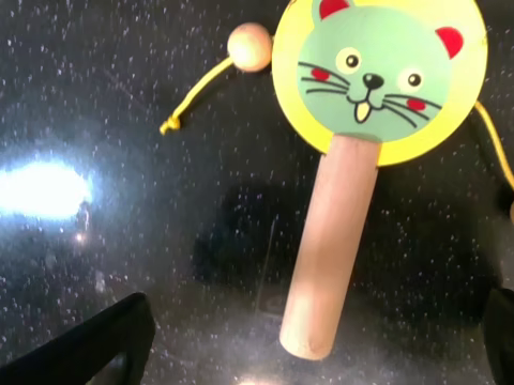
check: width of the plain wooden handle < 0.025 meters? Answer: Yes.
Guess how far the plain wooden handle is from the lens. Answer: 0.085 meters.
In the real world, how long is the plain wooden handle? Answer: 0.057 meters.
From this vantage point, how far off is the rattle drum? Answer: 0.081 meters.
